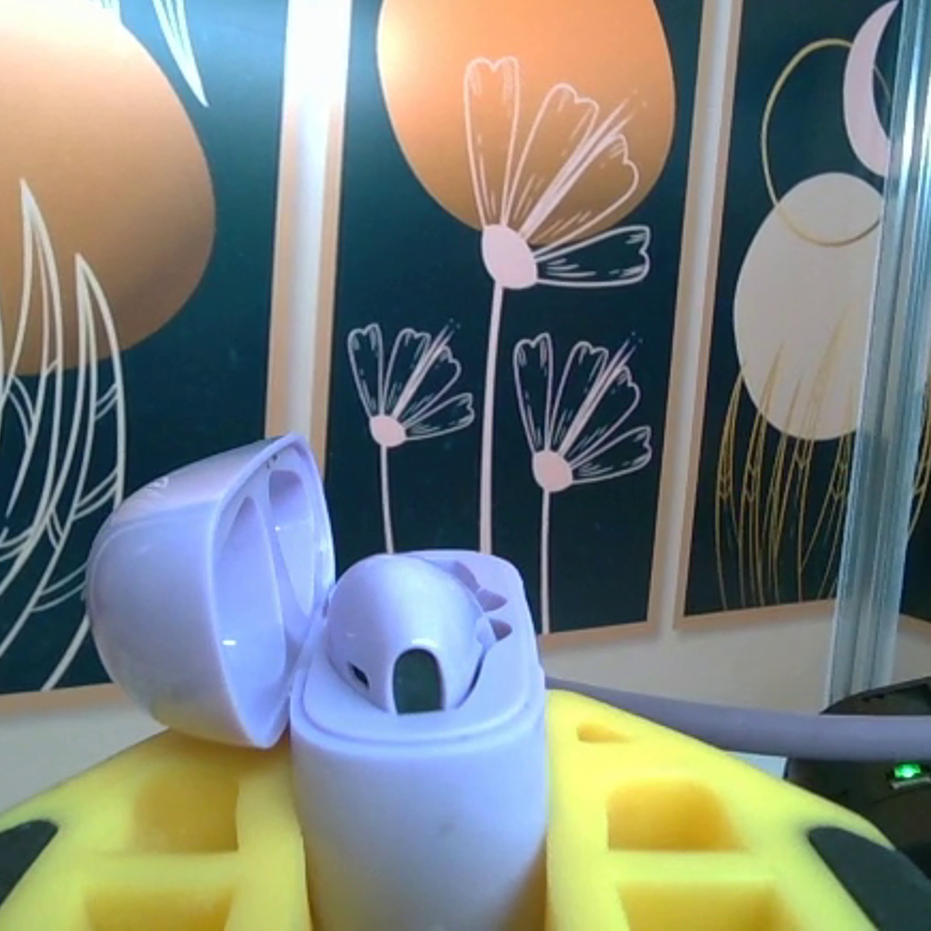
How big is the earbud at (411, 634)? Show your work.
Real size ≈ 1.4 cm
Edges: (325, 634), (492, 634)
Size in the image = 492 − 325 = 167 px
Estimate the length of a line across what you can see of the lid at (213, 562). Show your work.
Real size ≈ 2.7 cm
Edges: (162, 720), (252, 444)
Size in the image = √((252 − 162)² + (720 − 444)²) = 290 px
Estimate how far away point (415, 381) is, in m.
0.61
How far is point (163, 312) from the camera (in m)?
0.53
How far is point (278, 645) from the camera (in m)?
0.07
